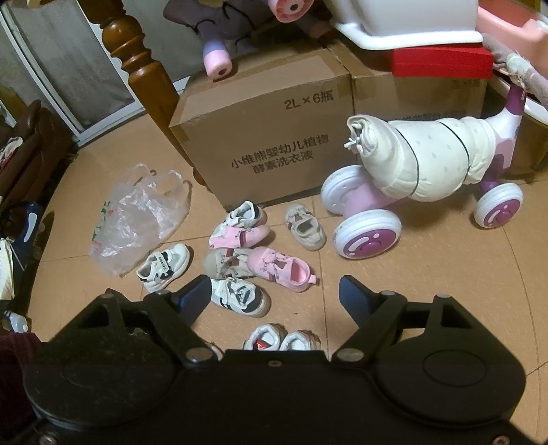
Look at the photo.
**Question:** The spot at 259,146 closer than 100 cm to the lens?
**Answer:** yes

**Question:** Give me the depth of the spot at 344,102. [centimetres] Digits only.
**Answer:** 43.0

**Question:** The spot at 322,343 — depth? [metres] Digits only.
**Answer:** 0.449

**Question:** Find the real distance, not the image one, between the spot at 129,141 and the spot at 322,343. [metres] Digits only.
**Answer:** 1.329

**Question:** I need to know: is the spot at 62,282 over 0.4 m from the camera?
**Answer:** yes

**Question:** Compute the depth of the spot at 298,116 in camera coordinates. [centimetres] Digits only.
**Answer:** 45.3

